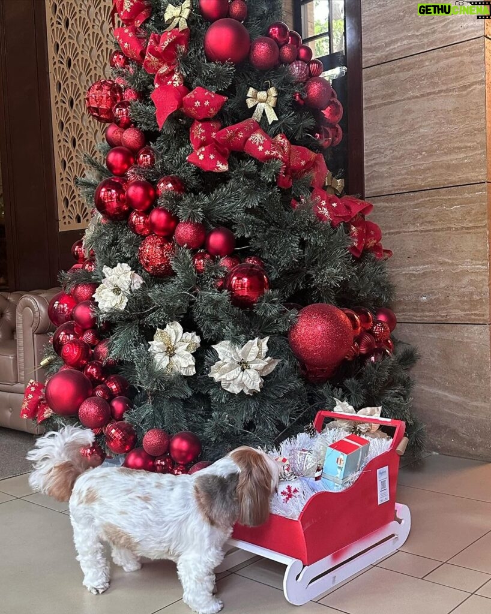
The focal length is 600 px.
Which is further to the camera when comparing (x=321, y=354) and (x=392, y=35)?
(x=392, y=35)

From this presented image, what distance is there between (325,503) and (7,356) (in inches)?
94.8

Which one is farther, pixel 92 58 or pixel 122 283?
pixel 92 58

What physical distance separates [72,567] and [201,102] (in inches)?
54.3

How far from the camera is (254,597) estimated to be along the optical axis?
1464mm

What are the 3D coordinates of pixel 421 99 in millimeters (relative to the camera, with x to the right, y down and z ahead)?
(765, -903, 2586)

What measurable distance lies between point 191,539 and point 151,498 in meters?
0.13

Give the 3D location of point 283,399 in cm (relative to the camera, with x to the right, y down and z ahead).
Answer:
(11, 28, 177)

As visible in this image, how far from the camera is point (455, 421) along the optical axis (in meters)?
2.56

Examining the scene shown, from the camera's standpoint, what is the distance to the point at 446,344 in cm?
257

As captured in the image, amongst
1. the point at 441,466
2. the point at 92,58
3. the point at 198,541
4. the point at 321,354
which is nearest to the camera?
the point at 198,541

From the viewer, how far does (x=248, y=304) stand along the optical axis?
1691 millimetres

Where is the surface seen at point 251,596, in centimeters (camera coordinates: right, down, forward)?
(1, 71, 147)

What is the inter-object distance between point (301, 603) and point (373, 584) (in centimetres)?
21

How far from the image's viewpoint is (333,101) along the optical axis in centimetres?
204

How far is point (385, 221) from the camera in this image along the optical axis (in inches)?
107

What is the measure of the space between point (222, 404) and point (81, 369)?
1.63 ft

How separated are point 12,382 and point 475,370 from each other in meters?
2.40

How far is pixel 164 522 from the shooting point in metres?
1.38

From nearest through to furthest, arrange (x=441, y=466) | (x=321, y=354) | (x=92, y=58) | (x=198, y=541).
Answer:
1. (x=198, y=541)
2. (x=321, y=354)
3. (x=441, y=466)
4. (x=92, y=58)

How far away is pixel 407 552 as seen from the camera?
1668mm

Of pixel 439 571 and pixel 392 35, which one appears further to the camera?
pixel 392 35

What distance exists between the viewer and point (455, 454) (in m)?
2.57
